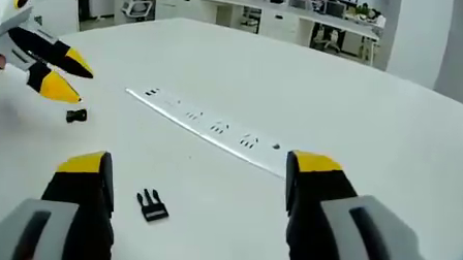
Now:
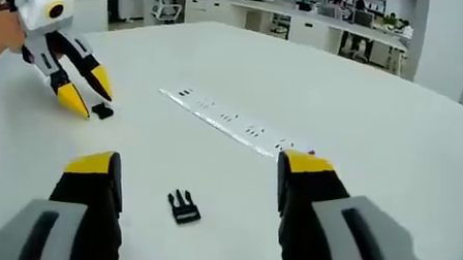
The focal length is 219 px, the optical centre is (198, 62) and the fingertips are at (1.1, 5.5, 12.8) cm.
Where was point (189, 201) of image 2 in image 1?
[157, 200]
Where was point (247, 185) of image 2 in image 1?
[214, 182]
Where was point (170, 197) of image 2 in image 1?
[138, 196]
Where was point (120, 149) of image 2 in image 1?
[108, 149]
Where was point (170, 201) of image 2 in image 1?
[138, 200]
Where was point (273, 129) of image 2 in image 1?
[239, 125]
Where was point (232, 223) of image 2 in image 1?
[201, 220]
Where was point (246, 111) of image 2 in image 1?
[214, 108]
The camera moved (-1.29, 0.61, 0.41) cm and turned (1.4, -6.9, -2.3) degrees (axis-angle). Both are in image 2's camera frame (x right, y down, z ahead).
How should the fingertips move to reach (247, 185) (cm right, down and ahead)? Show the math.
Match in image 1: (214, 182)
Lens distortion: too large to triangulate
Depth ≈ 18.6 cm
Right of the camera ≈ 4.8 cm
Down from the camera ≈ 12.1 cm
From the fingertips = (right, down, depth) - fingertips = (4.8, 12.1, 18.6) - (1.1, 5.5, 12.8) = (3.7, 6.6, 5.8) cm
Between the fingers? no
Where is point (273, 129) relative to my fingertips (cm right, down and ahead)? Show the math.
Match in image 1: (239, 125)
Lens distortion: small
Without the rotation = (239, 125) rotated by (-1.4, 6.9, 2.3) degrees = (265, 135)
Parallax in x = 265 - 273 = -8 px, too small to triangulate
Depth ≈ 25.9 cm
Right of the camera ≈ 9.6 cm
Down from the camera ≈ 8.6 cm
From the fingertips = (right, down, depth) - fingertips = (9.6, 8.6, 25.9) - (1.1, 5.5, 12.8) = (8.5, 3.1, 13.1) cm
Between the fingers? no
